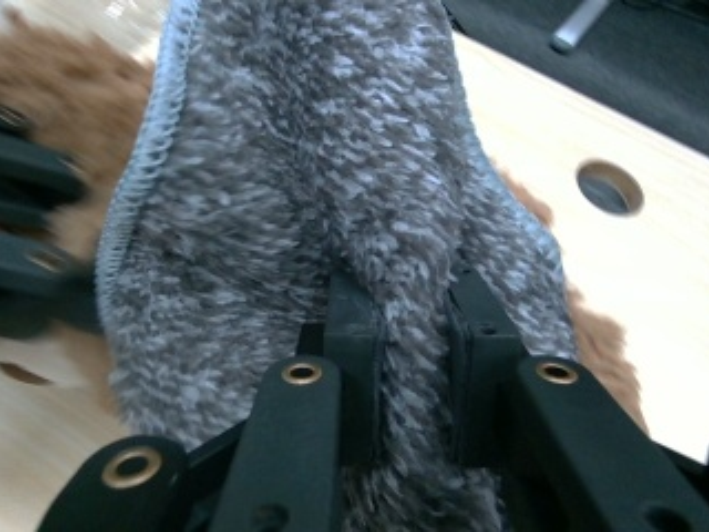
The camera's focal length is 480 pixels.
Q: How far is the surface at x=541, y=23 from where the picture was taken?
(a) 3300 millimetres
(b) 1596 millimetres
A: (b)
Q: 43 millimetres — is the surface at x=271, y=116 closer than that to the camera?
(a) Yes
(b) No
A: (b)
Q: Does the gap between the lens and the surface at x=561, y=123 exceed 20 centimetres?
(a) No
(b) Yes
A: (b)
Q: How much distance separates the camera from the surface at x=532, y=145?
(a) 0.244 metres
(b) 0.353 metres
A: (b)
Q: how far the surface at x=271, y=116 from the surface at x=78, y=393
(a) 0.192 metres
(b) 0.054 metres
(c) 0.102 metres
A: (a)
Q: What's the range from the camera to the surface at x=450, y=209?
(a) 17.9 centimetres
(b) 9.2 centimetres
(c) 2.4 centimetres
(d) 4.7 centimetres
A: (b)
